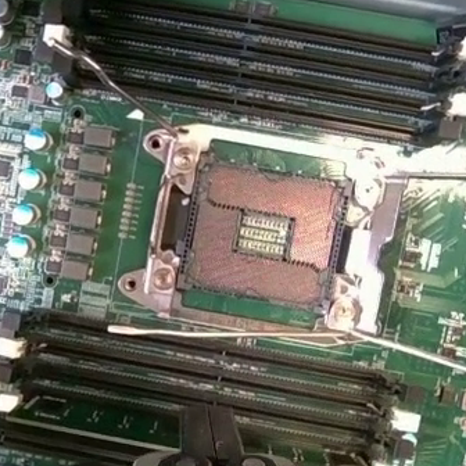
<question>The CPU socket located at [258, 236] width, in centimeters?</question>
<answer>6cm</answer>
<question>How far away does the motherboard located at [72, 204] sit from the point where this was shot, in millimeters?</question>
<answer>215mm</answer>
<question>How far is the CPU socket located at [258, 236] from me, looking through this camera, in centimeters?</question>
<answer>21cm</answer>
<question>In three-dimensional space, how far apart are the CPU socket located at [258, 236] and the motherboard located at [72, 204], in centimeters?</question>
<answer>7cm</answer>
